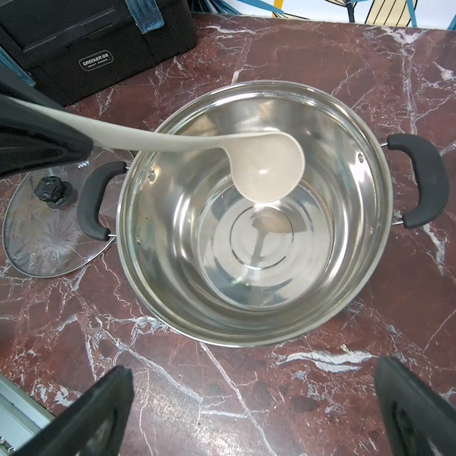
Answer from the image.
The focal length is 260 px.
Q: How much do the fingers need to go left or right to get in line with the pot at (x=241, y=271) in cm?
A: Left 1.5 centimeters
Q: How much do the fingers need to go left or right to get in line with the spoon in cm?
A: Right 1.2 centimeters
Q: How much farther forward along the tool axis is the spoon than the fingertips in cm?
A: Approximately 22.9 centimeters
Q: After going 30 centimeters forward, am I still short of the pot? Reply YES or NO.
A: NO
